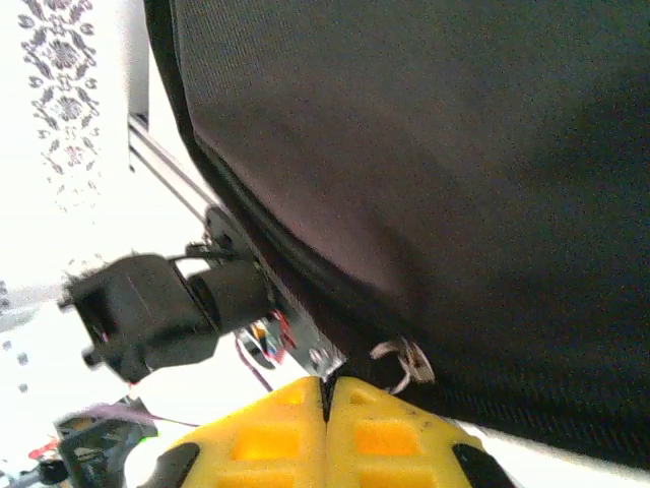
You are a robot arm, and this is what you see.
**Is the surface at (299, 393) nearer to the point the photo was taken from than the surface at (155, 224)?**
Yes.

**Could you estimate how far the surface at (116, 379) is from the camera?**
It's about 26.7 cm away.

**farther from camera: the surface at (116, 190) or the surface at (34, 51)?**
The surface at (116, 190), I'd say.

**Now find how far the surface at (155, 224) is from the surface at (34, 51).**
Around 22.8 cm, point to point.

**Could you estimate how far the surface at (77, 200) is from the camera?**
53.6 cm.

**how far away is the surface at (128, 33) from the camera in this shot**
Depth: 46.8 cm.

